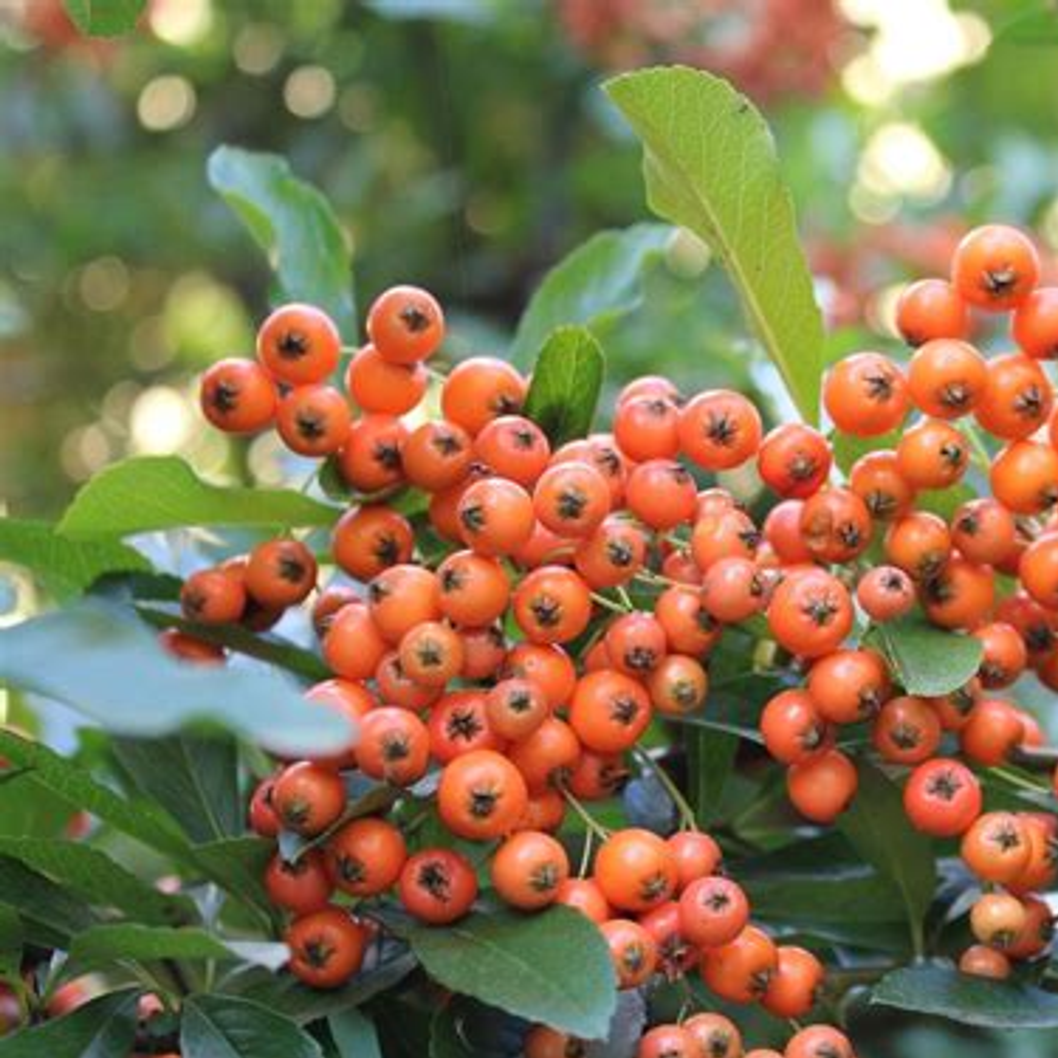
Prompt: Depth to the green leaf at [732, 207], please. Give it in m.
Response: Approx. 0.252 m

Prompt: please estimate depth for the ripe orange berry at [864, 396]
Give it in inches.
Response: Approx. 9.8 in

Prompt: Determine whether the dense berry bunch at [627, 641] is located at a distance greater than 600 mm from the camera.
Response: No

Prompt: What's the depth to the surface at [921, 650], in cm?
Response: Approx. 24.1 cm

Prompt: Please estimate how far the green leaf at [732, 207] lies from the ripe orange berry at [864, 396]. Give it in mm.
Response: Approx. 21 mm

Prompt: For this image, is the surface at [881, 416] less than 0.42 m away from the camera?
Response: Yes

